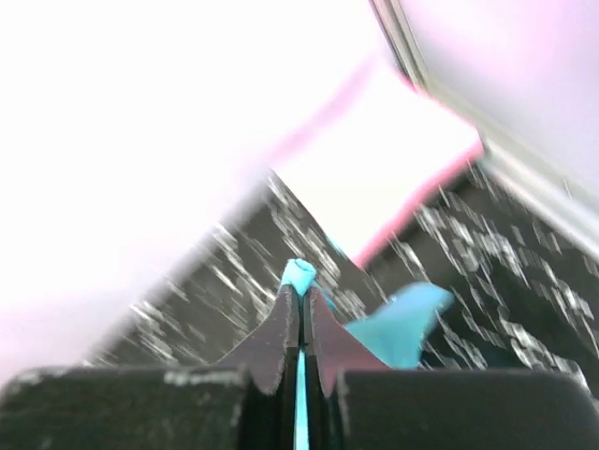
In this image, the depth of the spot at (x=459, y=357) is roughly 49.8 cm.
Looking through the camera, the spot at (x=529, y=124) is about 53.0 cm away.
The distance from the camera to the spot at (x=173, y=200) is 67.5 cm.
